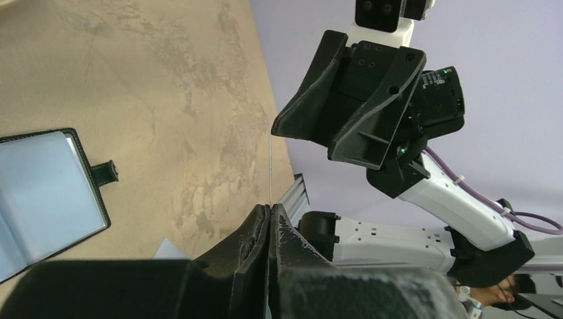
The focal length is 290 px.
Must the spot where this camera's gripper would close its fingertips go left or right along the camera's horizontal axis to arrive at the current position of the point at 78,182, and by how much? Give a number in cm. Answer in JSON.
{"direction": "left", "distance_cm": 18.4}

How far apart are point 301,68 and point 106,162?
1.827ft

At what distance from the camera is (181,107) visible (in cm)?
42.2

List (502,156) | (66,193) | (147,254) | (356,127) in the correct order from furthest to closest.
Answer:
(502,156) > (147,254) > (66,193) > (356,127)

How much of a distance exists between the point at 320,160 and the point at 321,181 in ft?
0.210

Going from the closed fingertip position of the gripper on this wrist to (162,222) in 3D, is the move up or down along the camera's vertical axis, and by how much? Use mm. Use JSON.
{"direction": "down", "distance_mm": 51}

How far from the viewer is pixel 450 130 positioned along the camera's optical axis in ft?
1.050

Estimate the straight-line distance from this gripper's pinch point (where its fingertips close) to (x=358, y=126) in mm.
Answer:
95

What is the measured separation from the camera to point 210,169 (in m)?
0.465

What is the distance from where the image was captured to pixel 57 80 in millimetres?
268

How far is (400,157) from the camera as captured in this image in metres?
0.340

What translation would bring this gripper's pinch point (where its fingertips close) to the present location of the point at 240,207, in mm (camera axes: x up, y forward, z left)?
(-58, 379, 77)

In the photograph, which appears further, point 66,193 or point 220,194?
point 220,194

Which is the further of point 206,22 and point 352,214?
point 352,214

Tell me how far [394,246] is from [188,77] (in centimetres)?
43.1

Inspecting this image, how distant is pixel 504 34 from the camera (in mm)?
596

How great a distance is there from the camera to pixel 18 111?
9.30 inches

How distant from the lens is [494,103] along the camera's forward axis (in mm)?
647

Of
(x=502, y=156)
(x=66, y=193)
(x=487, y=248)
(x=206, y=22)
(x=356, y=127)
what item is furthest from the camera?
(x=502, y=156)

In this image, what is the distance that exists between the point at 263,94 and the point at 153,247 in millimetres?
466

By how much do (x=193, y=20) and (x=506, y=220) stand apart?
58.9cm

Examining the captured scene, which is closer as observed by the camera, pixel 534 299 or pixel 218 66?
pixel 218 66

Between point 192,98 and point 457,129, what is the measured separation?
0.370 metres

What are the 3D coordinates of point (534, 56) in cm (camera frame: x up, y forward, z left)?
(22.3, 59.7, -52.5)

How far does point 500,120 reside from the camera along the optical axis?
2.154ft

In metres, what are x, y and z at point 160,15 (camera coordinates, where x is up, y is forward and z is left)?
(0.213, 0.410, 0.181)

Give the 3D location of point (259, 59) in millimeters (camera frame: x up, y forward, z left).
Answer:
(257, 712, 65)
